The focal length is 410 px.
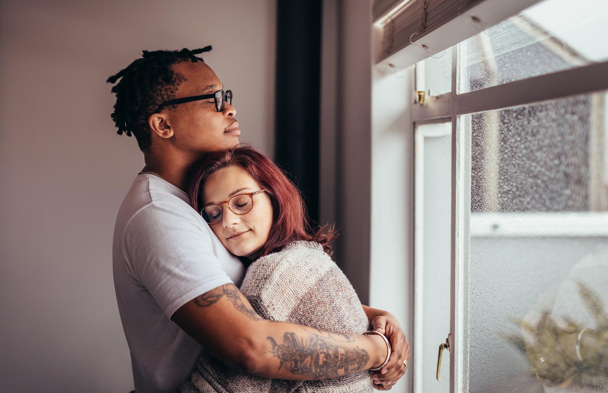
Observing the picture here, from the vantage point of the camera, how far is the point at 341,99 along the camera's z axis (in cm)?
228

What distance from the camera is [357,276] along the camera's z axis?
2004 mm

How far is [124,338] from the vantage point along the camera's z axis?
7.72ft

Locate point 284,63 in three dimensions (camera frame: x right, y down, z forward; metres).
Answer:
(-0.11, -0.78, 2.38)

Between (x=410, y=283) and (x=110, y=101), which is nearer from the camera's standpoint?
(x=410, y=283)

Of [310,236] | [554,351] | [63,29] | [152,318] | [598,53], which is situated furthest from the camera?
[63,29]

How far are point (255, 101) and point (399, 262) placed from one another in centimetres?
131

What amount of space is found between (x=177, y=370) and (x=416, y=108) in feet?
4.57

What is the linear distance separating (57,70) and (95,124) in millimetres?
337

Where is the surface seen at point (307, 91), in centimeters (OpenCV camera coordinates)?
(2, -61, 238)

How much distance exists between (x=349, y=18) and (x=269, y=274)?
158 centimetres

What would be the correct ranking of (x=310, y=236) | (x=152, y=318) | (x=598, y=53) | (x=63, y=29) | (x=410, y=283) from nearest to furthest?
1. (x=598, y=53)
2. (x=152, y=318)
3. (x=310, y=236)
4. (x=410, y=283)
5. (x=63, y=29)

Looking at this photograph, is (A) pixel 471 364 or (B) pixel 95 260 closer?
(A) pixel 471 364

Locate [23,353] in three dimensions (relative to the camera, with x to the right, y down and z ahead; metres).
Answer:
(-1.51, 0.84, 2.19)

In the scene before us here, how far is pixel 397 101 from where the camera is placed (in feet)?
6.08

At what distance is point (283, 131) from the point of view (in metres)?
2.42

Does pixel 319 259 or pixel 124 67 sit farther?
pixel 124 67

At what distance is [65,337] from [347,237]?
1660mm

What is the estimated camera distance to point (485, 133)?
127 cm

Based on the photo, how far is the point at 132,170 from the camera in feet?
7.77

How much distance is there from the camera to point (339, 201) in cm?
232

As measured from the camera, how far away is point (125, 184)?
92.5 inches

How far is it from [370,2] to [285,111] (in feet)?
2.50
